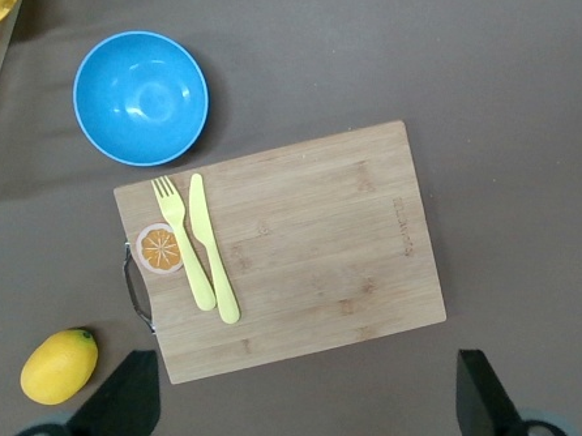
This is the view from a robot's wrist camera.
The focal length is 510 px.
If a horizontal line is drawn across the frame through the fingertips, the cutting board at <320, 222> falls above it.
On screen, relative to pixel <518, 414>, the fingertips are higher.
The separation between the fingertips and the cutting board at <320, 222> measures 15.8 in.
